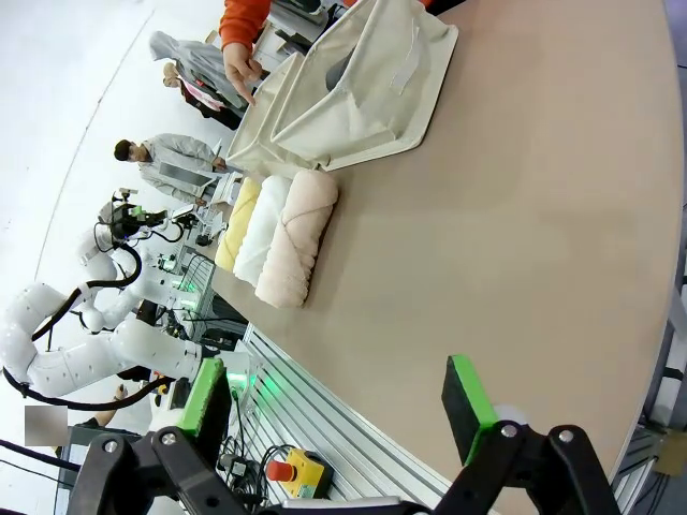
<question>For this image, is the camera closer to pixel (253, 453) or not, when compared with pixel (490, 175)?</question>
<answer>No.</answer>
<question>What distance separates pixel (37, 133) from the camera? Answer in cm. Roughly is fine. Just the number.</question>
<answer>383</answer>
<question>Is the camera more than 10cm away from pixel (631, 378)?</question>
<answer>Yes.</answer>
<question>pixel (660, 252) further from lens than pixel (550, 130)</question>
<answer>No.</answer>
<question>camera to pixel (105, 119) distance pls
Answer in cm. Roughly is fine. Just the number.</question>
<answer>443</answer>
